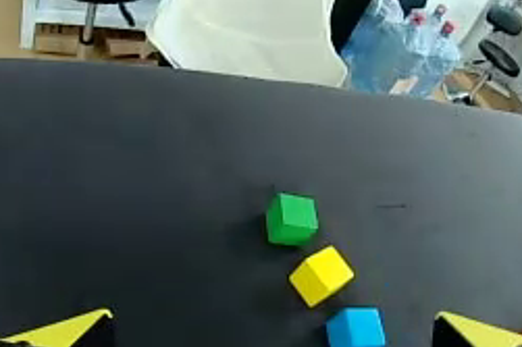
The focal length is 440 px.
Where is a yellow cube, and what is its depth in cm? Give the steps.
Position in the image: (323, 273)
Endpoints: (297, 292), (341, 260)
Span in the image = √((341 − 297)² + (292 − 260)²) = 54 px
Physical span ≈ 4.1 cm
Depth = focal length × physical span / span in the image = 440 × 4.1 / 54 = 33.4 cm
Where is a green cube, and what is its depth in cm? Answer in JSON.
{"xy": [290, 217], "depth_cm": 33.7}
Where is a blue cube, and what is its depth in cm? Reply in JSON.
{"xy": [356, 331], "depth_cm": 28.8}
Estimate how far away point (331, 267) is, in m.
0.319
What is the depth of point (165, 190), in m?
0.341
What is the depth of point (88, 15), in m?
1.150
